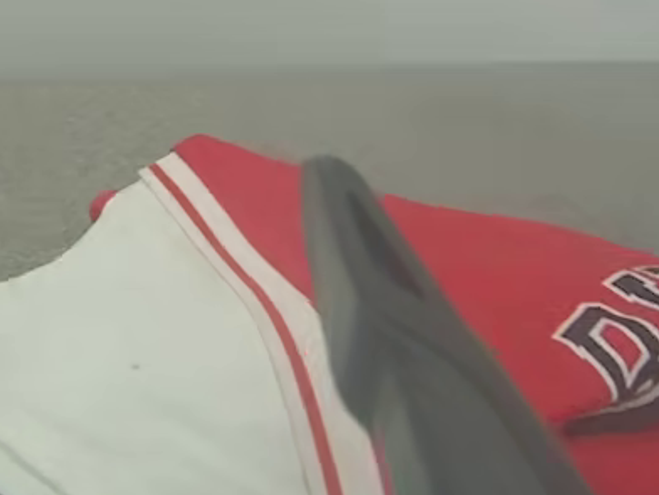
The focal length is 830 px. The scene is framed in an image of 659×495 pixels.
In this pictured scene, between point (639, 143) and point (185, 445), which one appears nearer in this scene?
point (185, 445)

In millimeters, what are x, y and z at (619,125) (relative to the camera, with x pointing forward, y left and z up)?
(516, -168, 73)

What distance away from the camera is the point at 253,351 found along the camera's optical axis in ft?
0.850

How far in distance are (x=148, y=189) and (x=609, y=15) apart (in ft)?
2.329

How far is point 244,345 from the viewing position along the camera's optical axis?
260mm

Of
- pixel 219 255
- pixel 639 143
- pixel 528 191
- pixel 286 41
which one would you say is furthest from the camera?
pixel 286 41

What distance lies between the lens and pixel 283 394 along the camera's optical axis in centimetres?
25.0

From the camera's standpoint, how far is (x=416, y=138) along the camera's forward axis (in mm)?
438

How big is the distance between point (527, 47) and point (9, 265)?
68.0cm

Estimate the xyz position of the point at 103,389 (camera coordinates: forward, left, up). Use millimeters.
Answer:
(246, 68, -43)

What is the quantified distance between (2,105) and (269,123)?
0.136 metres

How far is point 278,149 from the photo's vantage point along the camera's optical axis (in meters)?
0.399

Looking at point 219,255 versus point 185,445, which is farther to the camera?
point 219,255

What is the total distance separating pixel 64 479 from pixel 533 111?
366mm

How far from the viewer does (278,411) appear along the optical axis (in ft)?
0.810

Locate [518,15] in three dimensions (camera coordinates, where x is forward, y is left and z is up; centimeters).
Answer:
(82.1, -18.2, 22.6)

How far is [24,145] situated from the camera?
1.165 ft

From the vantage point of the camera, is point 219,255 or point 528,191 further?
point 528,191

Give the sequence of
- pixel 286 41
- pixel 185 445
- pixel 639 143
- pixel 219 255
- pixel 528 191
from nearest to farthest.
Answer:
pixel 185 445 < pixel 219 255 < pixel 528 191 < pixel 639 143 < pixel 286 41

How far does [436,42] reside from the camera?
79.5cm

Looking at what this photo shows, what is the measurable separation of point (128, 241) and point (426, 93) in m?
0.254

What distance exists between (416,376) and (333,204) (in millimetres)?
26

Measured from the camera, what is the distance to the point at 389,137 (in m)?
0.435
